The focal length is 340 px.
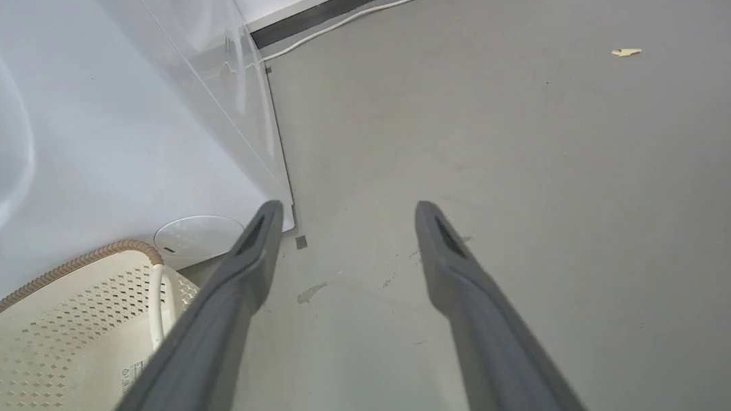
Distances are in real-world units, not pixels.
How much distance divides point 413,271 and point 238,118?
0.977ft

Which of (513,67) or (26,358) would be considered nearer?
(26,358)

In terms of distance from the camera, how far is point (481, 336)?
0.233 ft

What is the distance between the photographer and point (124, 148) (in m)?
0.277

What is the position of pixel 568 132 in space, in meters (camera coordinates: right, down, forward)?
(0.299, -0.109, 0.507)

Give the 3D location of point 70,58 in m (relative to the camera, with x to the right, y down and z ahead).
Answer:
(-0.204, -0.102, 0.204)

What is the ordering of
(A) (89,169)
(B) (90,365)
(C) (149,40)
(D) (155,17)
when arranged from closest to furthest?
1. (C) (149,40)
2. (D) (155,17)
3. (A) (89,169)
4. (B) (90,365)

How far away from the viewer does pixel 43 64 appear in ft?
0.659

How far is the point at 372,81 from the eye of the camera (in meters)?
0.639

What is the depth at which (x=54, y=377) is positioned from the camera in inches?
16.90

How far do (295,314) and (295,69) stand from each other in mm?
521

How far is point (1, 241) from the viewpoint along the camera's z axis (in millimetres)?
319

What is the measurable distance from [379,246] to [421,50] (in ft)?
1.360

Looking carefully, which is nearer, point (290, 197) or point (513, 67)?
point (290, 197)

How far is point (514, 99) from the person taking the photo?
1.825 ft

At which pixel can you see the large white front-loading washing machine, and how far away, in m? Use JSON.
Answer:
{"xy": [110, 120], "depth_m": 0.251}

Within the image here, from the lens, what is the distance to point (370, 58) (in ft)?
2.212

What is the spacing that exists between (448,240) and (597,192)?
1.502ft
